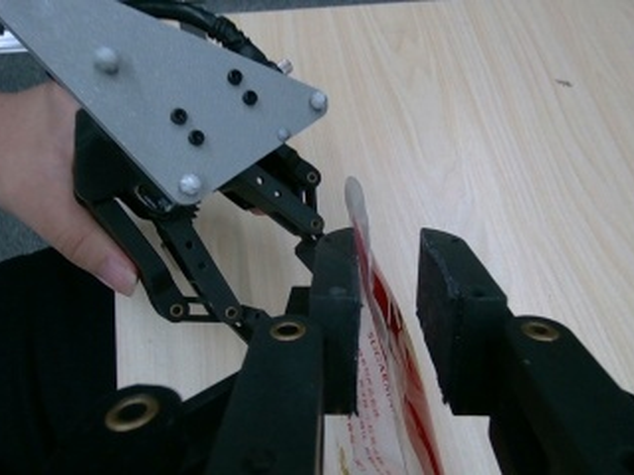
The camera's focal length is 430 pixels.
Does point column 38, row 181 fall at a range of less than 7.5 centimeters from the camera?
No.
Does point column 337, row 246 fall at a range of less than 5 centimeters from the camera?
No.
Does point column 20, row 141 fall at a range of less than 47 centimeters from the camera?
Yes.
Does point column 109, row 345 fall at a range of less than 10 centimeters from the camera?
No.
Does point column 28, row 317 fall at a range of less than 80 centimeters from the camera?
Yes.
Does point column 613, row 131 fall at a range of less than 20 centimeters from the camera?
No.
